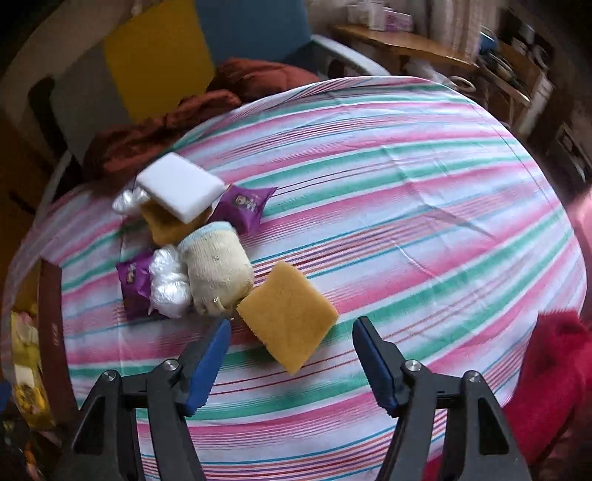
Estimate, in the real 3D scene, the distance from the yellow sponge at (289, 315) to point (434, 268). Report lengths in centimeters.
14.7 cm
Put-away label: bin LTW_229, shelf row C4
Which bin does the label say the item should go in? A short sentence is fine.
The label says it should go in bin LTW_229.
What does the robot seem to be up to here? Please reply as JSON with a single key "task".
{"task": "picking up or sorting small objects on a cloth-covered surface"}
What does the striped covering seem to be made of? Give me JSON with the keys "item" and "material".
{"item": "striped covering", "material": "fabric"}
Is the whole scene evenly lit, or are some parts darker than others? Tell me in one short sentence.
The middle of the scene is fairly well lit, while the corners look noticeably darker.
